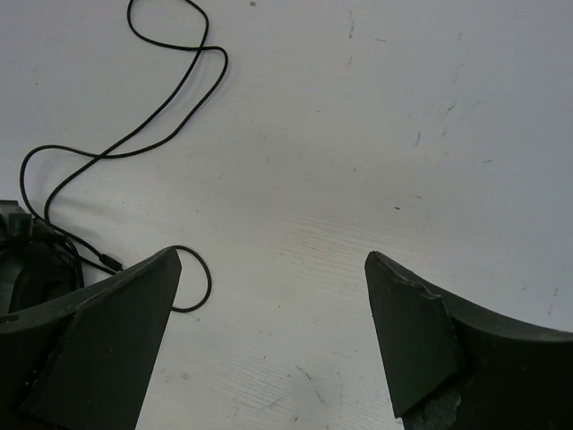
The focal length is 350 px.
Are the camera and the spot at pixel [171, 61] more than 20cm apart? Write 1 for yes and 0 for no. 1
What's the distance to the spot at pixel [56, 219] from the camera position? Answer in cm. It's about 34.4cm away.
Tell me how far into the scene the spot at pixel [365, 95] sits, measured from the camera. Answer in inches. 13.2in from the camera.
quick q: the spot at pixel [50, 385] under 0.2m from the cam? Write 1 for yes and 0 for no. 1
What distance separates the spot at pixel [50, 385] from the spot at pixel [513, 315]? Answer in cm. Approximately 31.6cm.
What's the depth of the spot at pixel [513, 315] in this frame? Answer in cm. The camera is 28.0cm from the spot at pixel [513, 315].
